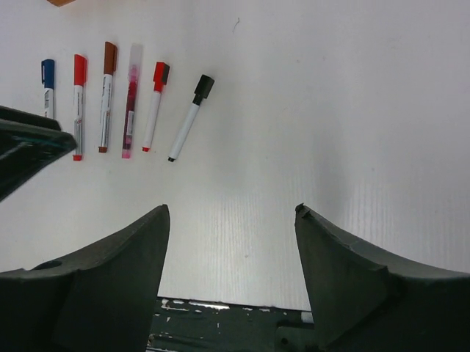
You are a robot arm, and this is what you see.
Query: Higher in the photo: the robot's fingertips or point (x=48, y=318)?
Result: The robot's fingertips.
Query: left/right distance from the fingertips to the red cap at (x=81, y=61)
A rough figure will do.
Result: 20 centimetres left.
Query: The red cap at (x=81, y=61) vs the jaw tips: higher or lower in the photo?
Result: Higher.
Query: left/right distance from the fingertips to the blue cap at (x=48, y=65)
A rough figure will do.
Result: 25 centimetres left.
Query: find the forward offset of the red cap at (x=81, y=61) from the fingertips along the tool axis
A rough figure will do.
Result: ~27 centimetres.
